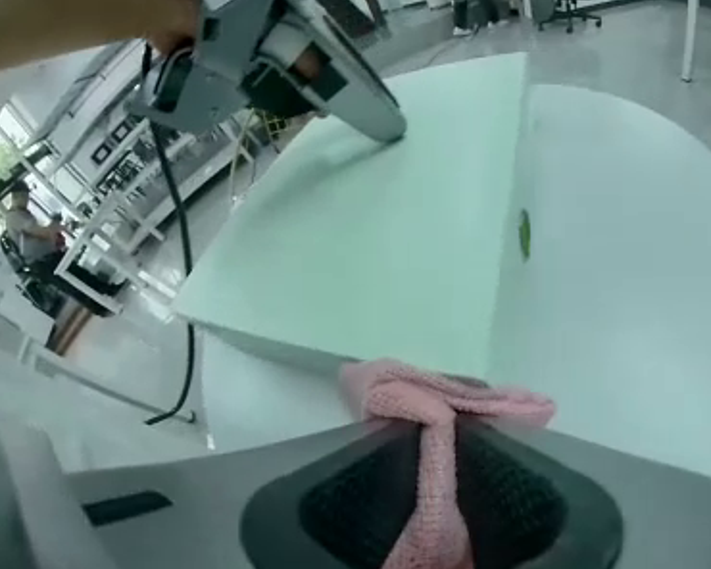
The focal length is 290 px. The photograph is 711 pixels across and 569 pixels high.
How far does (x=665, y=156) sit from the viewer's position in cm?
13.7

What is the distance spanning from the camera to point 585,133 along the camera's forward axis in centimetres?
19.2

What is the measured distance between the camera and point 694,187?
115 mm

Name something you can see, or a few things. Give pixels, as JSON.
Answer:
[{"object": "pink cloth", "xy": [427, 402]}, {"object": "green sheet", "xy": [379, 241]}]

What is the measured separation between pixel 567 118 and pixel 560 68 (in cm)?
213.5

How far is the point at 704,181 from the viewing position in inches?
4.32

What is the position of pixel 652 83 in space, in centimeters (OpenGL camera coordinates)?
(162.7, 120.3, -88.5)

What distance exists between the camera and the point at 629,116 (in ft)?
0.565

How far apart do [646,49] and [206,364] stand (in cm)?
297.5

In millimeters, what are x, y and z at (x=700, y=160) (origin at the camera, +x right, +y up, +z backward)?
(268, 102, -115)

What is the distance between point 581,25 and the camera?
5.439 ft

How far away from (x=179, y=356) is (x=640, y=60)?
3.519 meters

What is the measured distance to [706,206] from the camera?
10.5cm

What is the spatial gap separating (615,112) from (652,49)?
101.88 inches

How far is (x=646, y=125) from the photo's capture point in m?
0.158
